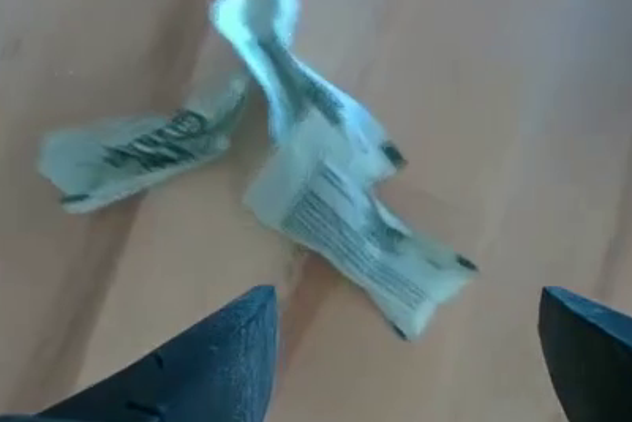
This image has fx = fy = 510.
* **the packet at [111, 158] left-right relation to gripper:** left
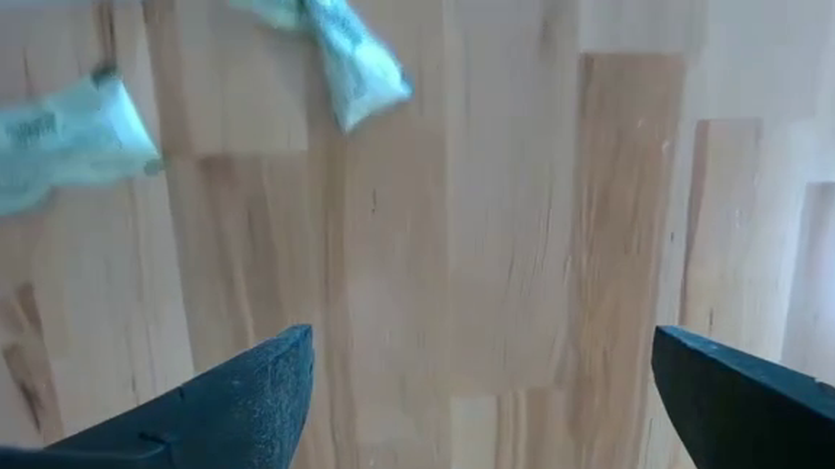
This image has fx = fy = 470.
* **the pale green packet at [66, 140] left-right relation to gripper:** left
